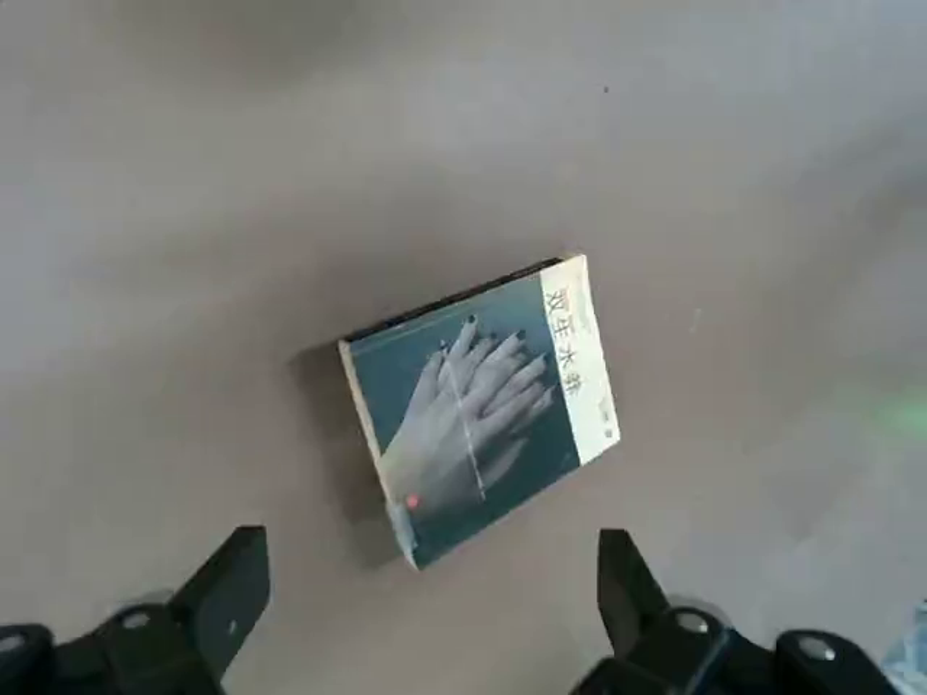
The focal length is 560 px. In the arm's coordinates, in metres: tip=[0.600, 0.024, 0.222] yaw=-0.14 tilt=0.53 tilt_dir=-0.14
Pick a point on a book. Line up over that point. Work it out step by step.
Book: pixel (478, 407)
Spot straight below the gripper: (278, 399)
Offset right in the picture ~ 0.131 m
Offset up in the picture ~ -0.016 m
Picture right, in the arm's axes = (cos(yaw), sin(yaw)) = (cos(-0.14), sin(-0.14)) = (0.990, -0.140)
Picture up, in the arm's axes = (-sin(yaw), cos(yaw)) = (0.140, 0.990)
Move = offset right * picture right + offset up * picture up = 0.131 * (0.990, -0.140) + (-0.016) * (0.140, 0.990) = (0.127, -0.034) m
Goal = tip + move = (0.600, 0.024) + (0.127, -0.034) = (0.727, -0.010) m
Length of the move = sqrt(0.127**2 + (-0.034)**2) = 0.131 m
Lined up before moving (within 0.02 m)? 0.131 >= 0.02, so no
